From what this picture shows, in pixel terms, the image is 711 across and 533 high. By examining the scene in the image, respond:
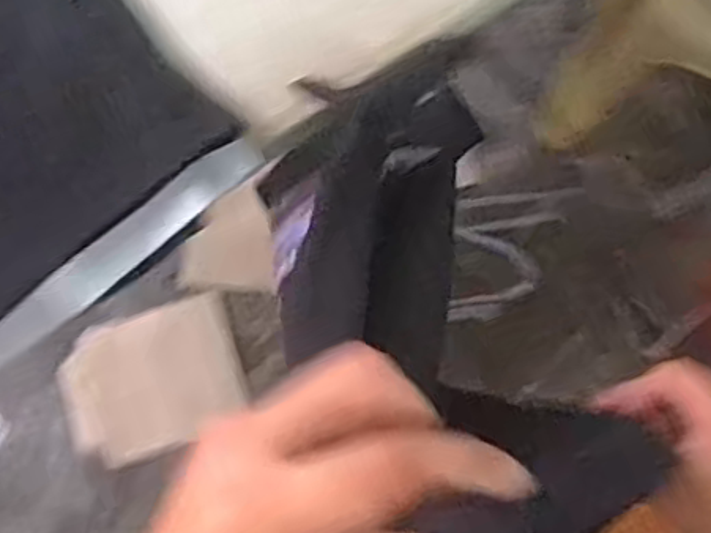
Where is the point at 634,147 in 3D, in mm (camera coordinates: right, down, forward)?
(511, -219, 1629)

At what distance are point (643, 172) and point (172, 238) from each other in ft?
3.74

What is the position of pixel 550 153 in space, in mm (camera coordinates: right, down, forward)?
(356, -206, 1616)

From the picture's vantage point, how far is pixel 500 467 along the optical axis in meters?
0.27

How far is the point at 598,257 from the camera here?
1.50 m

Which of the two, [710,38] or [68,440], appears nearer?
[710,38]

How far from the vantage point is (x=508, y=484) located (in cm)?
26.5

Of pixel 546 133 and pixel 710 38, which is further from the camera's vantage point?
pixel 546 133

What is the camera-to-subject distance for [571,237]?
1508 mm

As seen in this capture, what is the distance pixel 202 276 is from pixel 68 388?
11.49 inches

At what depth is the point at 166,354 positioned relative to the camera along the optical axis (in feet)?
5.12

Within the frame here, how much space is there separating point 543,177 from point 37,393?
0.96 m

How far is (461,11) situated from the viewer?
830 millimetres

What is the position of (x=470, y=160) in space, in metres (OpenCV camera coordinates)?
(0.206, -0.191, 1.586)

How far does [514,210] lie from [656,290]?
295 mm

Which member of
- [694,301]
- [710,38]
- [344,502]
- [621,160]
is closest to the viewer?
[344,502]

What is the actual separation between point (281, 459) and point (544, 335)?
133.6 centimetres

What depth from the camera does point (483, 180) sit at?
160.2 cm

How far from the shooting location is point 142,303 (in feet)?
5.01

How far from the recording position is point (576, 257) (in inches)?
59.60

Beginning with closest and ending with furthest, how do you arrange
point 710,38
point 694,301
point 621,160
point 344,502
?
point 344,502 → point 710,38 → point 694,301 → point 621,160

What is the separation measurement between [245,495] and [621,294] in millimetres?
1341
